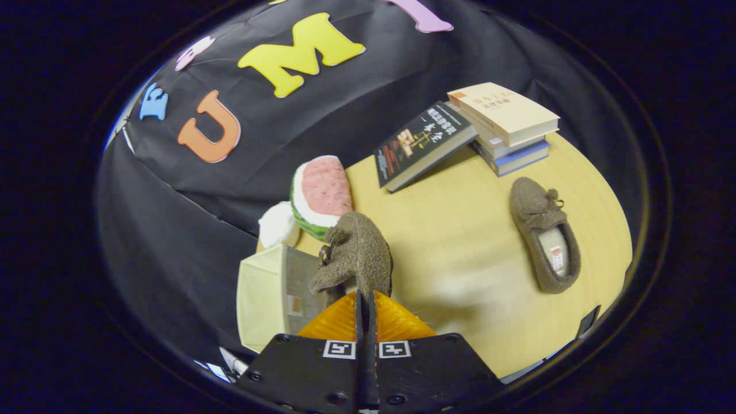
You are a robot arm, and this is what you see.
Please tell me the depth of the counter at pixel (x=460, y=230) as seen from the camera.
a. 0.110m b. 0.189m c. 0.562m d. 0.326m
d. 0.326m
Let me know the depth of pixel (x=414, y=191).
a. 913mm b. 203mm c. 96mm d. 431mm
d. 431mm
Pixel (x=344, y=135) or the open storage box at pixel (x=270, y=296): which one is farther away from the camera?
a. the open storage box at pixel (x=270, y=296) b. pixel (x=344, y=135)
b. pixel (x=344, y=135)
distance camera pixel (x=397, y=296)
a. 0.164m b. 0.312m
b. 0.312m
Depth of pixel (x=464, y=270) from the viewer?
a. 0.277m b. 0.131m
a. 0.277m
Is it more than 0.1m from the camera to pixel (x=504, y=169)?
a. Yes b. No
a. Yes
